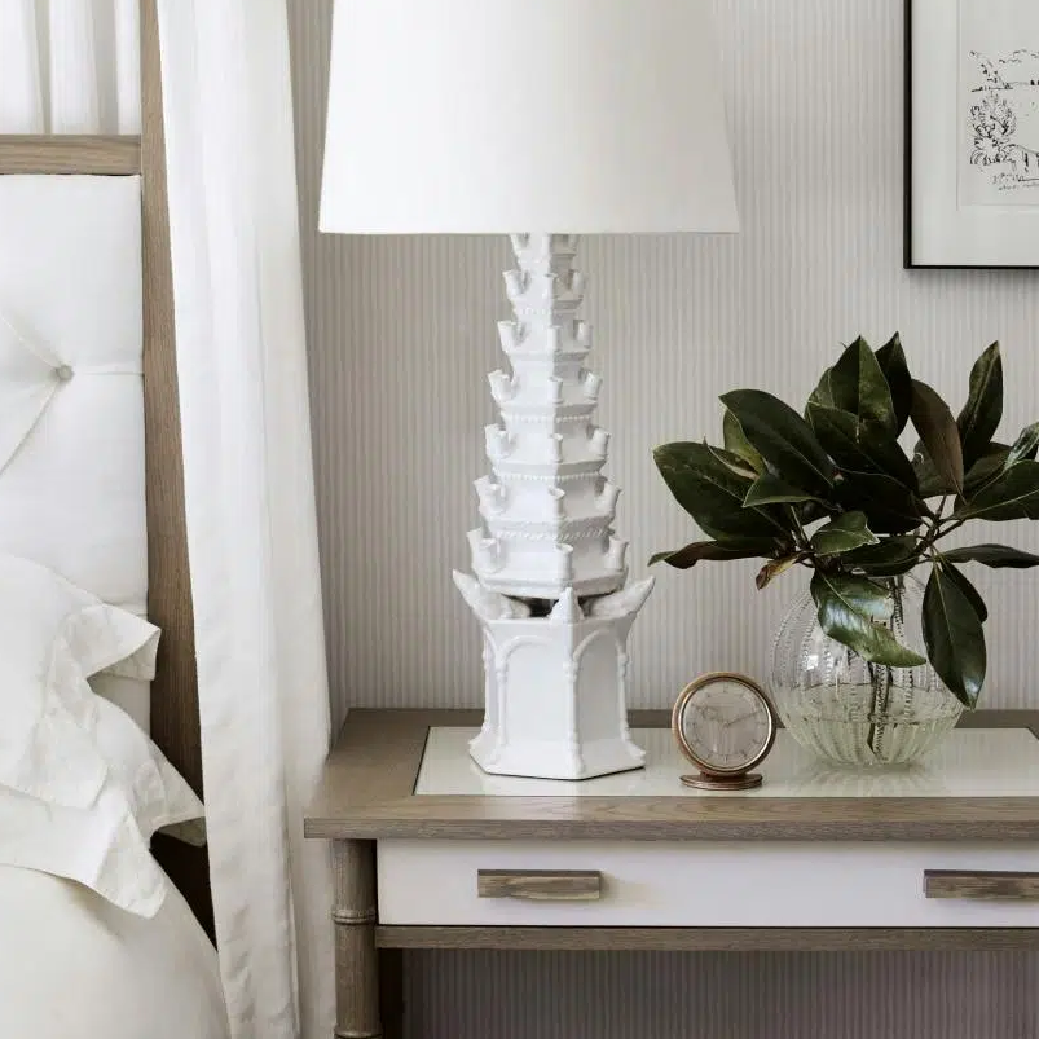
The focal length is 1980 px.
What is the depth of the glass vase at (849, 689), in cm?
210.5
